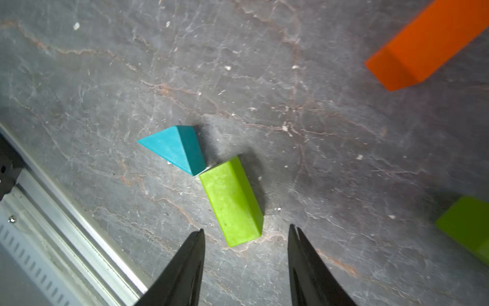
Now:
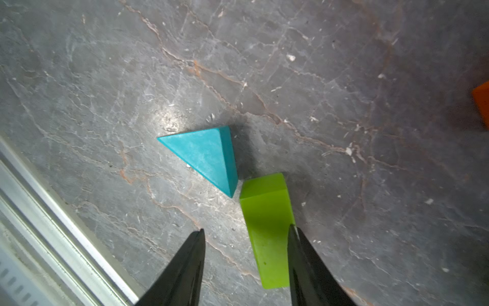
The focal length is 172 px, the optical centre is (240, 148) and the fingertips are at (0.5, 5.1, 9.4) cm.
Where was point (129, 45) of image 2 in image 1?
[118, 83]
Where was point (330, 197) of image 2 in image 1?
[279, 168]
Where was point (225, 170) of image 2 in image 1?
[185, 155]
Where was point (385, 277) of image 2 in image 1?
[342, 232]
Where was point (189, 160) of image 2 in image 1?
[159, 152]
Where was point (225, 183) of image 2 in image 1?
[186, 165]
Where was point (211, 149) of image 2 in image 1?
[173, 140]
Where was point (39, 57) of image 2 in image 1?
[62, 104]
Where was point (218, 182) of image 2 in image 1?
[181, 165]
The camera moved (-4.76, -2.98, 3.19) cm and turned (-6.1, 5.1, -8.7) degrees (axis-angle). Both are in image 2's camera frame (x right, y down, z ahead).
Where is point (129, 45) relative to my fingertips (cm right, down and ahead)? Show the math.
In image 1: (118, 83)
Lens distortion: small
With the camera's turn undone = (118, 83) rotated by (6.1, -5.1, 8.7) degrees = (100, 34)
Parallax in x = 100 - 129 = -29 px
Pixels from centre = 100 - 240 = -140 px
Depth = (focal length * move right - pixels from centre * move ahead) / parallax = (172 * (-4.76) - (-140) * 3.19) / (-29) = (-818.72 - (-446.6)) / (-29) = -372.12 / (-29) = 12.8 cm
Right of the camera: about -8.4 cm
Down from the camera: about -7.2 cm
Offset = (right, down, depth) - fingertips = (-8.4, -7.2, 12.8) - (0.5, 5.1, 9.4) = (-8.9, -12.3, 3.4) cm
Between the fingers? no
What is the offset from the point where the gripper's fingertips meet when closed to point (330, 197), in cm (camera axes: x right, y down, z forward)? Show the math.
In image 1: (279, 168)
Lens distortion: small
With the camera's turn undone = (279, 168) rotated by (6.1, -5.1, 8.7) degrees = (261, 154)
Parallax in x = 261 - 330 = -69 px
Pixels from centre = 261 - 240 = 21 px
Depth = (focal length * move right - pixels from centre * move ahead) / parallax = (172 * (-4.76) - 21 * 3.19) / (-69) = (-818.72 - 66.99) / (-69) = -885.71 / (-69) = 12.8 cm
Right of the camera: about 6.7 cm
Down from the camera: about 3.4 cm
Offset = (right, down, depth) - fingertips = (6.7, 3.4, 12.8) - (0.5, 5.1, 9.4) = (6.2, -1.7, 3.4) cm
Between the fingers? no
